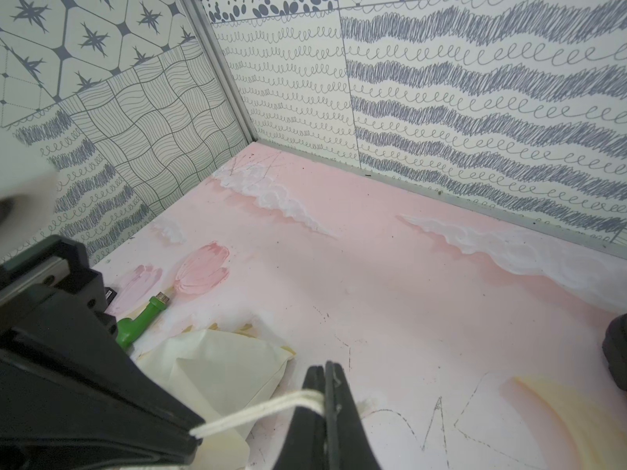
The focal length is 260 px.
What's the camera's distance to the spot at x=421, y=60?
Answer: Close to 36.0 centimeters.
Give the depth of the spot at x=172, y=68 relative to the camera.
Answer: Depth: 61.6 centimeters.
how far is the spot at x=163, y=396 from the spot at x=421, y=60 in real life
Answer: About 43.8 centimeters.
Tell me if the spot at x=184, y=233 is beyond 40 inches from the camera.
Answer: No.
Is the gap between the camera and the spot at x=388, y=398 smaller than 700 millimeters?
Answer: Yes.
